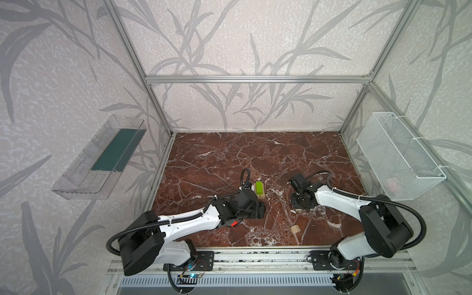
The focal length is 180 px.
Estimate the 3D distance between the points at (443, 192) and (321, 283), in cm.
55.3
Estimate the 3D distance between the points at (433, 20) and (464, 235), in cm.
75.5
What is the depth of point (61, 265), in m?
0.553
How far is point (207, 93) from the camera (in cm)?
105.9
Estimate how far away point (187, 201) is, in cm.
92.5
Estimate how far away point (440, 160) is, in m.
0.630
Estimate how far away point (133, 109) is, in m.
0.912
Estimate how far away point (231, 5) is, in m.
0.741
